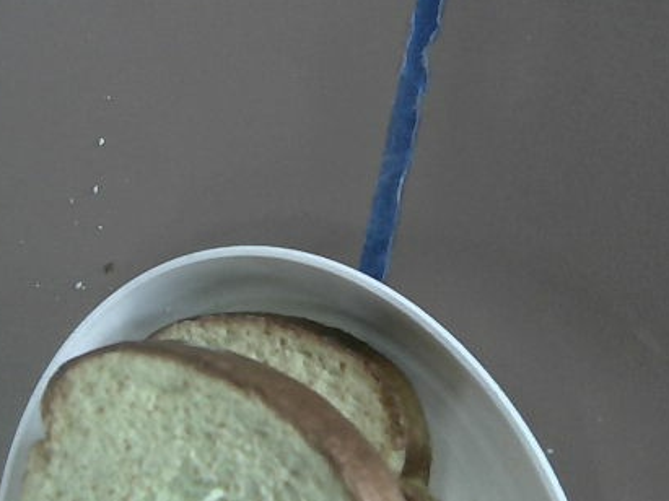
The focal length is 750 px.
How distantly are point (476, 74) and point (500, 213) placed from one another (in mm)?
43

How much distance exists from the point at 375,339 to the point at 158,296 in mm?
74

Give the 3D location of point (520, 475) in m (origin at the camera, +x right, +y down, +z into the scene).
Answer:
(0.047, 0.057, 0.198)

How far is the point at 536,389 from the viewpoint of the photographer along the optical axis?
0.21 metres

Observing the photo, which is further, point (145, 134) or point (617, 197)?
point (145, 134)

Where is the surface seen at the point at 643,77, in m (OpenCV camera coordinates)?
(0.081, -0.046, 0.200)

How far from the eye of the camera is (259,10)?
26.6 centimetres

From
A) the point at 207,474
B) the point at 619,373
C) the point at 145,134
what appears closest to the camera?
the point at 207,474

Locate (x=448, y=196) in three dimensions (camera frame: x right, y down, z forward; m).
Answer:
(0.034, -0.016, 0.224)

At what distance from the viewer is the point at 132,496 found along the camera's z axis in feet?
0.57

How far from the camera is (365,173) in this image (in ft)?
0.78

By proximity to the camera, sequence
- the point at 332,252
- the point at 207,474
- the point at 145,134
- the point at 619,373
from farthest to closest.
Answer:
the point at 145,134 > the point at 332,252 > the point at 619,373 > the point at 207,474

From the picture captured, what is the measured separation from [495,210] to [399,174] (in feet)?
0.11

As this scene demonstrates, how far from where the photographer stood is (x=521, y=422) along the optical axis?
19.9 centimetres

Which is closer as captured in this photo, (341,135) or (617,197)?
(617,197)

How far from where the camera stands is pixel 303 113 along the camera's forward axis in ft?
0.83

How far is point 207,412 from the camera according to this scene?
16.7cm

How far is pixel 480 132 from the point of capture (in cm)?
22.1

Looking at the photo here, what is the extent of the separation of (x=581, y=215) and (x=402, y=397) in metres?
0.07

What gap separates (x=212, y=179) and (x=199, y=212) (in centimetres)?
1.3

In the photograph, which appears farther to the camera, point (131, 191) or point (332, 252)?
point (131, 191)

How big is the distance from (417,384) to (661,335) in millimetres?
62

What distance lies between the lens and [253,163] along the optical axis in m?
0.26
